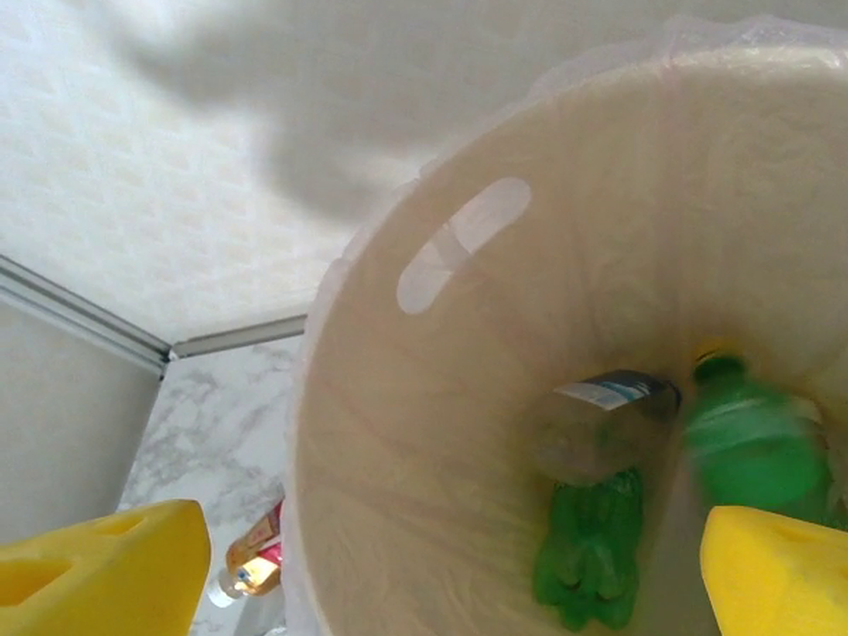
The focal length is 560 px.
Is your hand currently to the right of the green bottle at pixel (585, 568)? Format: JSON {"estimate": false}
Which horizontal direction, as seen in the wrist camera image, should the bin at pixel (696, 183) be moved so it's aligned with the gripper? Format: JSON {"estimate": "left"}
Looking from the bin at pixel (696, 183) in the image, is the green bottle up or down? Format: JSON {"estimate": "down"}
